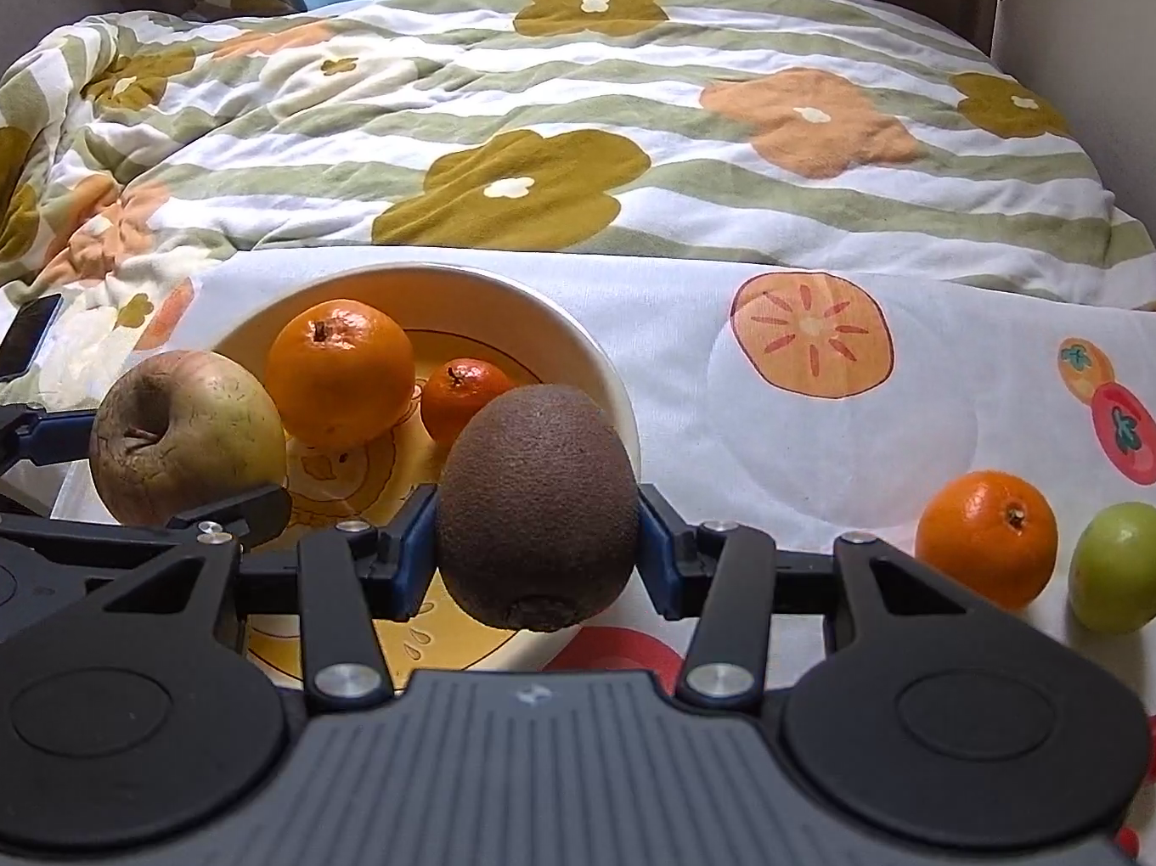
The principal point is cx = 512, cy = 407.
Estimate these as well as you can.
so where's the kiwi relative to the camera? x, y, z please, in millimeters, axes x right, y down, z forward.
Answer:
(2, 29, 116)
